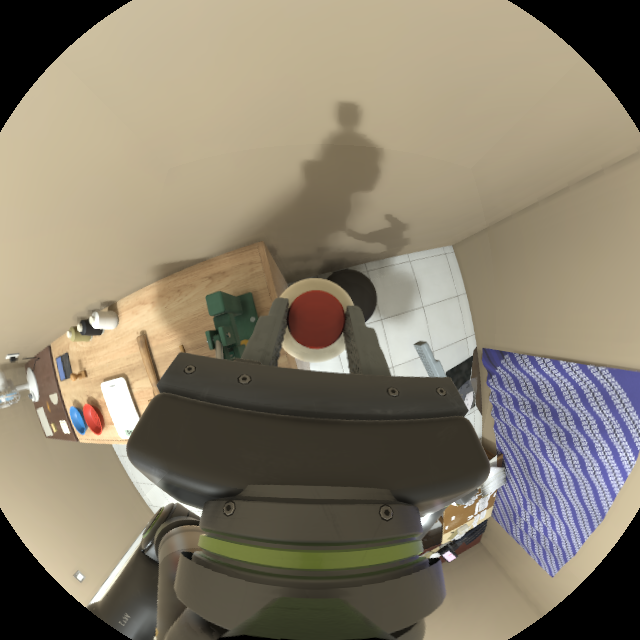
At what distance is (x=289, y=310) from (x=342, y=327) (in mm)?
38

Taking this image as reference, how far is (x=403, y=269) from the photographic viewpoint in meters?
1.315

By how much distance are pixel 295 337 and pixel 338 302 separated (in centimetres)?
3.8

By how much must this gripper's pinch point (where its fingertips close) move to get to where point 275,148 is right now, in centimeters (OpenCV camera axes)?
(-5.9, -23.1, 7.6)

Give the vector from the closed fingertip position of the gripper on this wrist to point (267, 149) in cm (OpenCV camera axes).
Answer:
(-6.9, -22.8, 7.4)

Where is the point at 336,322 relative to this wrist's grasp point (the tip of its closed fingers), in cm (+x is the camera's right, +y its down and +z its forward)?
(1.4, 0.6, -1.0)

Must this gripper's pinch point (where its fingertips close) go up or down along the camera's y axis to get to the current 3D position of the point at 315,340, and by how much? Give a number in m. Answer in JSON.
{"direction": "down", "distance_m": 0.019}

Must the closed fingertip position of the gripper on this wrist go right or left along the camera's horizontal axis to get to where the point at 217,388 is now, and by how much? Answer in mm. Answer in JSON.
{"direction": "left", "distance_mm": 30}

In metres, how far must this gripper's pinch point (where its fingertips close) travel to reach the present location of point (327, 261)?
0.891

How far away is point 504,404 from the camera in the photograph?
105.4 centimetres

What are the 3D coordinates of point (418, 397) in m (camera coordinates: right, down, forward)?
(0.035, 0.027, 0.070)

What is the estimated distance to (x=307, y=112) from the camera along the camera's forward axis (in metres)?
0.186

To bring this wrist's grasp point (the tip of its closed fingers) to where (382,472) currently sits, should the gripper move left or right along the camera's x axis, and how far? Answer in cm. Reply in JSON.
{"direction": "right", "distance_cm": 1.8}

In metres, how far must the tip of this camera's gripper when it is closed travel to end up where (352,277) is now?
0.782

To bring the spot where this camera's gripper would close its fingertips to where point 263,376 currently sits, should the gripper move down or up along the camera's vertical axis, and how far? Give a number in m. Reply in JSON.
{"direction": "down", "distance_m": 0.024}

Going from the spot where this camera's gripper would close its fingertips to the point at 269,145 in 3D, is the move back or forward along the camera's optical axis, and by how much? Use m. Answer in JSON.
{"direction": "forward", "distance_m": 0.067}

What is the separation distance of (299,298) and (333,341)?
3.8cm

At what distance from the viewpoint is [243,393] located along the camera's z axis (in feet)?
0.209

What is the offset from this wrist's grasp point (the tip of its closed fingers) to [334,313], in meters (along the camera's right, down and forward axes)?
(0.012, 0.000, -0.010)

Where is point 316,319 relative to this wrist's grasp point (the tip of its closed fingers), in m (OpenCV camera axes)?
(0.000, 0.004, -0.011)
